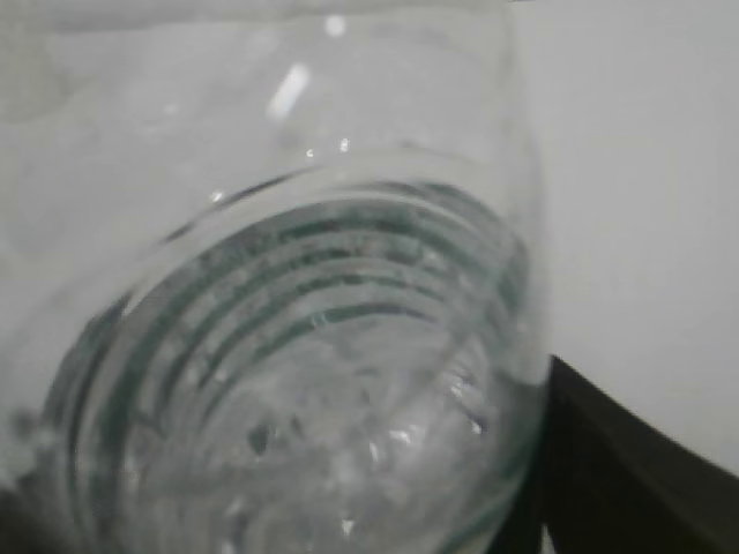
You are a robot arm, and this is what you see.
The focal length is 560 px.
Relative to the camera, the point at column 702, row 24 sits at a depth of 29.0 cm.
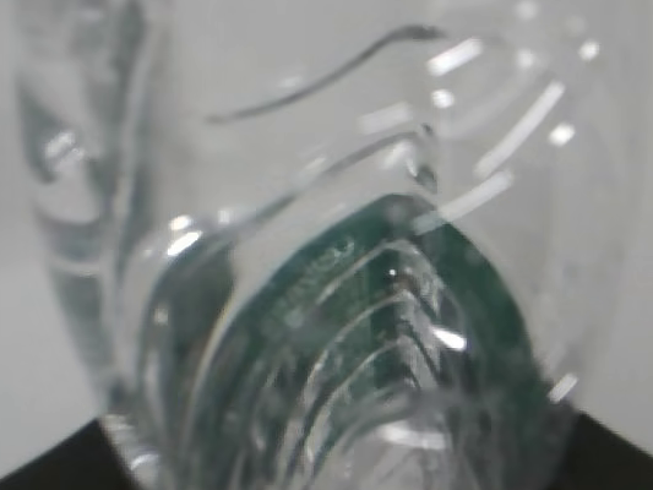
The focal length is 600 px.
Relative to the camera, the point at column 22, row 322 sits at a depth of 32.3 cm.
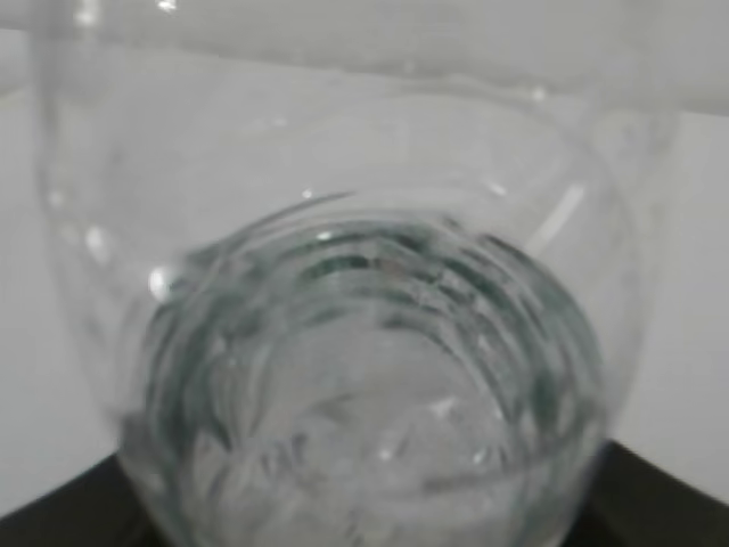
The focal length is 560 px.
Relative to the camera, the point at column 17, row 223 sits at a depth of 31.0 cm.
